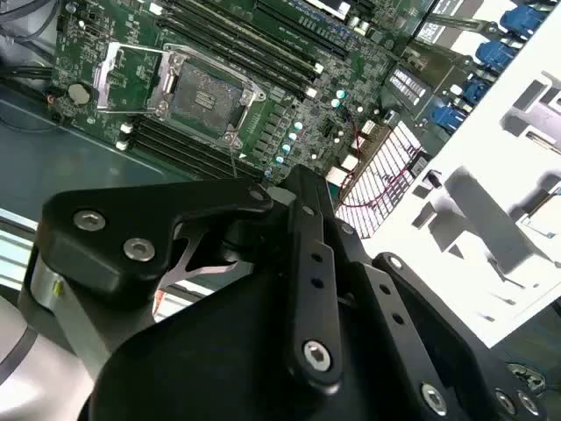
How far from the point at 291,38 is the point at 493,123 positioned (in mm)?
189

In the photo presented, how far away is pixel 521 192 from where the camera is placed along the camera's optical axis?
389mm

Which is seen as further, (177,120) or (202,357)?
(177,120)

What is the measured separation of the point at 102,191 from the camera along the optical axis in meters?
0.085

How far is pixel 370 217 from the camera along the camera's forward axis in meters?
0.256

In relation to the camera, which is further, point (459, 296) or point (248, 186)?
point (459, 296)

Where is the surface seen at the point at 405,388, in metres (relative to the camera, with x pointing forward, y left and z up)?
(0.066, -0.024, -0.035)

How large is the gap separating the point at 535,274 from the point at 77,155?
41.6cm

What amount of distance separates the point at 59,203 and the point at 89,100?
318 millimetres

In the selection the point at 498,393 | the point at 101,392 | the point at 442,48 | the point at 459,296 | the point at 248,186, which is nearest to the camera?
the point at 101,392

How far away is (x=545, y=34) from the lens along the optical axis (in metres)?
0.165

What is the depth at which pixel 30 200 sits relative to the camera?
25.6 cm

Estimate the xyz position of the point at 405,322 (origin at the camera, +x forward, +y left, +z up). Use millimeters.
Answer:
(86, -31, -28)

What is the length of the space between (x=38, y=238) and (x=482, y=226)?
0.359 m

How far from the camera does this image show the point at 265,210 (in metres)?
0.114

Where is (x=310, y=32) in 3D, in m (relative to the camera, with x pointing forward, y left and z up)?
(0.303, -0.027, 0.154)

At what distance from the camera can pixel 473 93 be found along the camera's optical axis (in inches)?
8.24

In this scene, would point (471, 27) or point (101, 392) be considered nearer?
point (101, 392)

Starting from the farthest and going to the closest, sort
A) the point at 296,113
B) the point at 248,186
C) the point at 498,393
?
the point at 296,113, the point at 248,186, the point at 498,393

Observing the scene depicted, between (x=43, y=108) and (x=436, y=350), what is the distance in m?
0.420

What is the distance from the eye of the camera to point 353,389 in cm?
7.0

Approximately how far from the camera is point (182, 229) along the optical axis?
0.094 m

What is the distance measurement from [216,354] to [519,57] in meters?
0.197
